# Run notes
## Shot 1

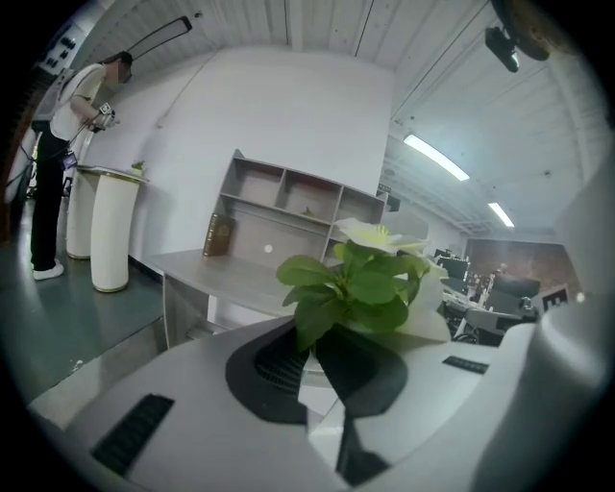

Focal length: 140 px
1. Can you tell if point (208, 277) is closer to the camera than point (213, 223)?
yes
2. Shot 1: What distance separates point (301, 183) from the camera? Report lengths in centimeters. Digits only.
81.3
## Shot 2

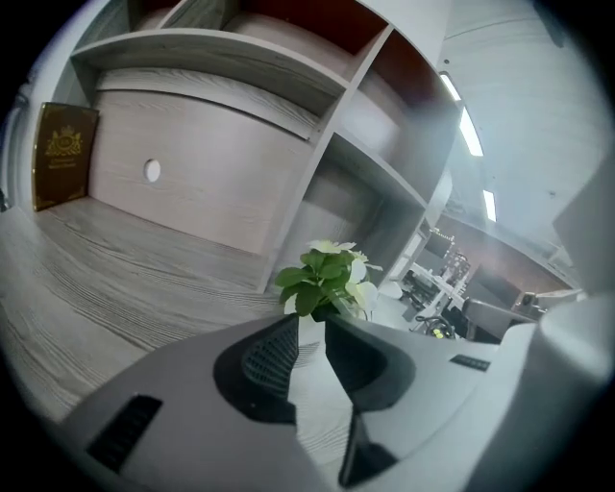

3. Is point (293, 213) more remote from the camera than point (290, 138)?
no
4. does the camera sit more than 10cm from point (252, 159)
yes
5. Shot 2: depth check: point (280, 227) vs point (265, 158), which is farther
point (265, 158)
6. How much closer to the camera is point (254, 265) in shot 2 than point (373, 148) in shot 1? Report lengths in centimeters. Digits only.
54.3
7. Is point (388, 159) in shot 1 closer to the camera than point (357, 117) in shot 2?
no
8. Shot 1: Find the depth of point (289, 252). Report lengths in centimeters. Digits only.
83.7
